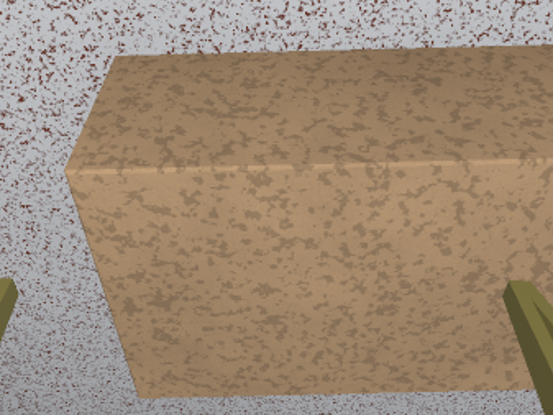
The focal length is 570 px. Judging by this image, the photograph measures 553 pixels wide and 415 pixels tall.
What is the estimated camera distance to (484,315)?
7.01 inches

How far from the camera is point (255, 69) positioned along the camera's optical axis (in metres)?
0.176

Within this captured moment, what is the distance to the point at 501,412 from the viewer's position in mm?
341

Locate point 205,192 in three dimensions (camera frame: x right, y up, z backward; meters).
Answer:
(-0.018, 0.004, -0.144)

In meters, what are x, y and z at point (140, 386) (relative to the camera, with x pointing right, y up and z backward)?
(-0.048, -0.063, -0.202)

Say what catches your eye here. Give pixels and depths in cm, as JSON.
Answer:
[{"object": "box", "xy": [432, 210], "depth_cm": 14.9}]

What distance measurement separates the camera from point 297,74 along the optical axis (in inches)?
6.82

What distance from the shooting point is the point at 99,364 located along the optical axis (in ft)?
0.996

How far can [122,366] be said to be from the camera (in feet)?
1.001

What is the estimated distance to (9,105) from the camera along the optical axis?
0.198 m

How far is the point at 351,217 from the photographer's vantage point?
0.150 meters
